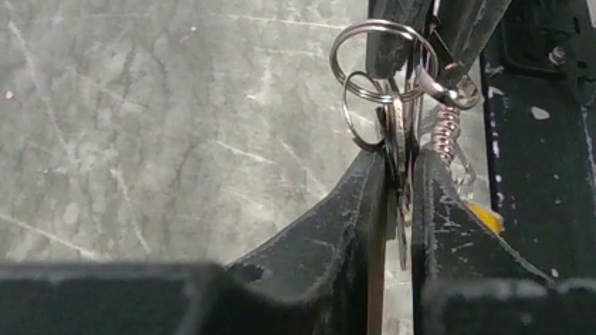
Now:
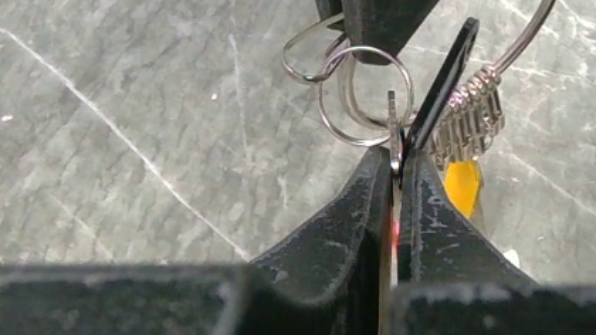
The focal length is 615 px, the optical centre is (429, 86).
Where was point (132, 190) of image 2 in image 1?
out of view
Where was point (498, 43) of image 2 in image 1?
[310, 4]
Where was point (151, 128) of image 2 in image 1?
out of view
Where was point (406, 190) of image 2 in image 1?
on the gripper
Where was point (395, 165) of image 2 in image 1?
on the gripper
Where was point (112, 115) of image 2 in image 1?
out of view
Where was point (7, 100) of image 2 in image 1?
out of view
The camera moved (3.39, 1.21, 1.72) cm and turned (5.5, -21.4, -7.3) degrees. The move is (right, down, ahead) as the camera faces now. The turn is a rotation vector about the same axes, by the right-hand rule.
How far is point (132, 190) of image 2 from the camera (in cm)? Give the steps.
Same point in image 1: out of view, so can't triangulate
Depth by eye ≈ 30.0 cm
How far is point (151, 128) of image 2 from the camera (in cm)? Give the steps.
Same point in image 1: out of view, so can't triangulate
Depth by eye ≈ 32.3 cm
